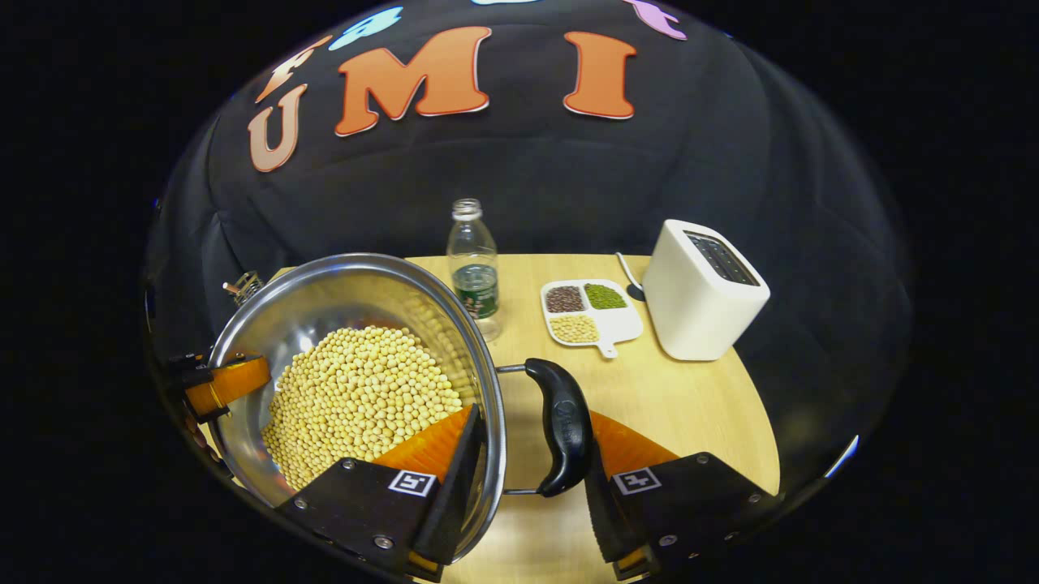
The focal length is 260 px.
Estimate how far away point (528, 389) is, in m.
0.301
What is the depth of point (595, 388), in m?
0.301
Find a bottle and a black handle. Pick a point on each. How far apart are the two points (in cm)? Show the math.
Bottle: at (471, 242), depth ≈ 26.9 cm
Black handle: at (564, 412), depth ≈ 10.9 cm
Gap across the image ≈ 14.8 cm
Depth gap = 26.9 − 10.9 = 16.0 cm
Distance = √(gap across the image² + depth gap²) = √(14.8² + 16.0²) = 21.8 cm
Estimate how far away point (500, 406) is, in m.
0.104
